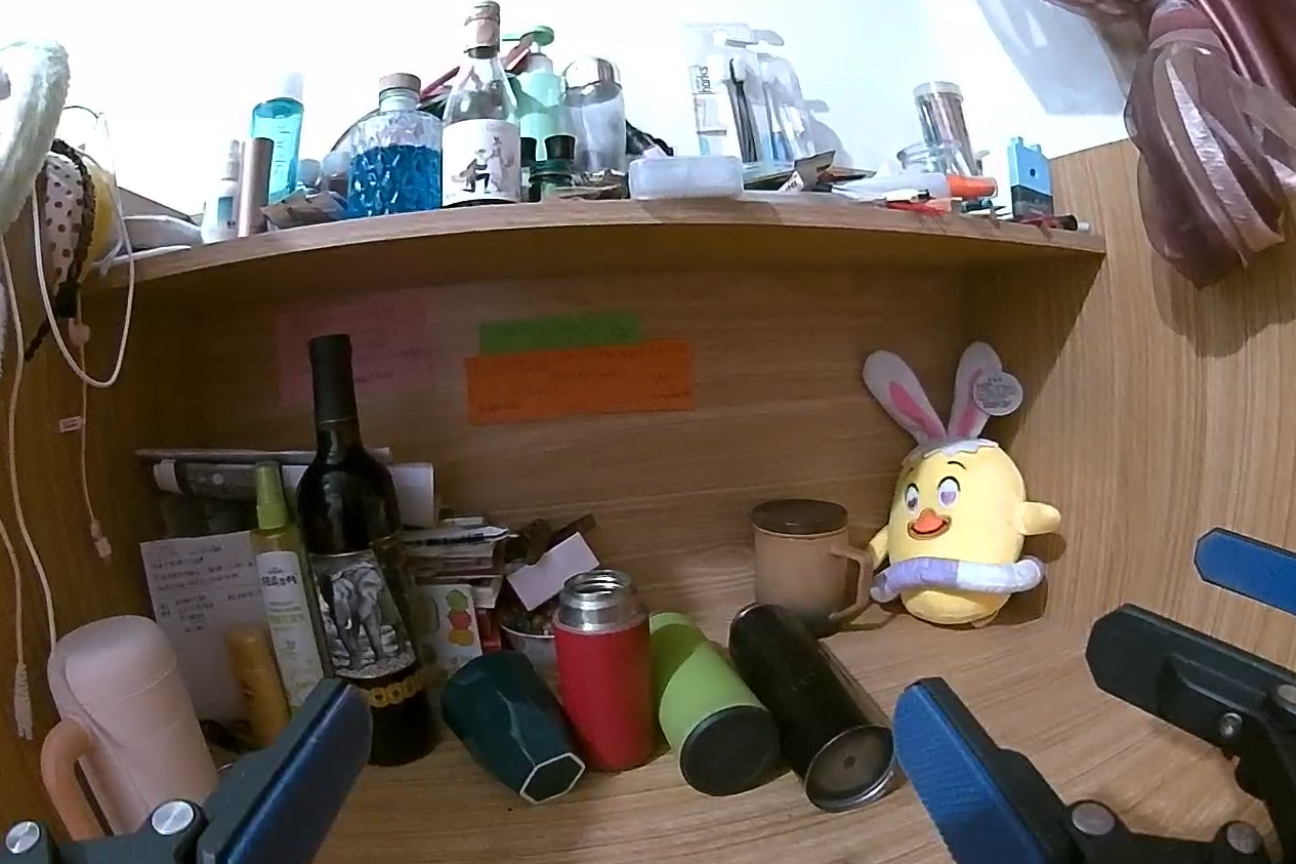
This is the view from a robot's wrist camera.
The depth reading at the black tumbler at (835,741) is 0.324 m.
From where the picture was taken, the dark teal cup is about 0.374 m away.
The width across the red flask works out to 0.057 m.
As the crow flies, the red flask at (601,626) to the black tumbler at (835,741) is 0.153 m.
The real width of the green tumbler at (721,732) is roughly 0.059 m.
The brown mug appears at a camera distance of 0.535 m.
